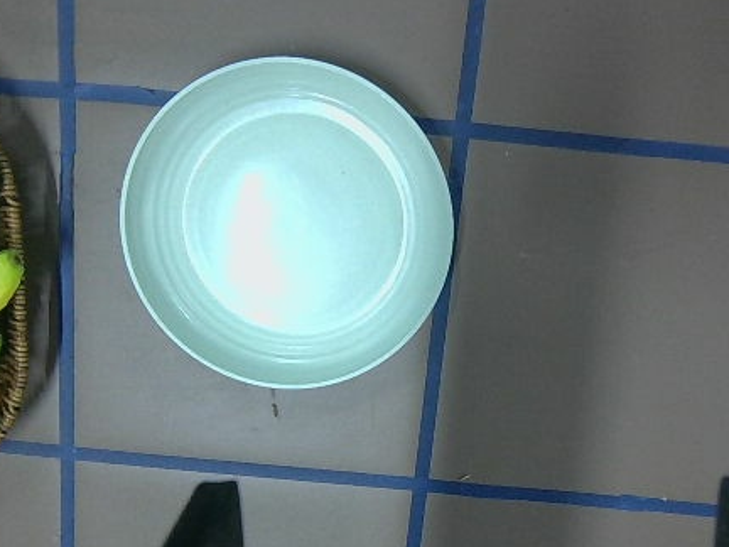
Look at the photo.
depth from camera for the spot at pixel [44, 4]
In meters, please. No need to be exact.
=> approx. 0.48 meters
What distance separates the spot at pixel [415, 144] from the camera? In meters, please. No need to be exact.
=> approx. 0.46 meters
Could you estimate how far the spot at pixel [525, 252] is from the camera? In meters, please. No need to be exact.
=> approx. 0.49 meters
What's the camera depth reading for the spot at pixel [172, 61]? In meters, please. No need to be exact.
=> approx. 0.48 meters
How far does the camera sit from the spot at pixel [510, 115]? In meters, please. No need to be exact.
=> approx. 0.47 meters
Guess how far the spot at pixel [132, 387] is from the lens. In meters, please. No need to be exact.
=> approx. 0.52 meters
